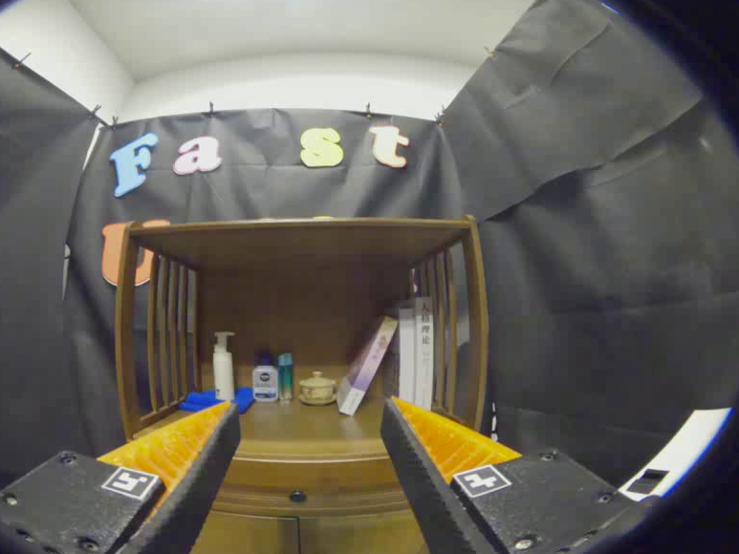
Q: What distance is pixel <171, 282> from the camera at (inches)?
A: Pixel <171, 282> sits about 21.2 inches away.
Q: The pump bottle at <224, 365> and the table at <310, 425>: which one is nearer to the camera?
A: The table, by the look of it.
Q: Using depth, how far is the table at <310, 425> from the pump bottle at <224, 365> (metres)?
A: Roughly 0.254 metres.
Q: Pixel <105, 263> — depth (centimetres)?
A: Somewhere near 86.6 centimetres.
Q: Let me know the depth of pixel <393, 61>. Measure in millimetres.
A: I'd estimate 1935 millimetres.
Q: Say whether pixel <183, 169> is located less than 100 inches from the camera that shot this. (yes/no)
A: yes
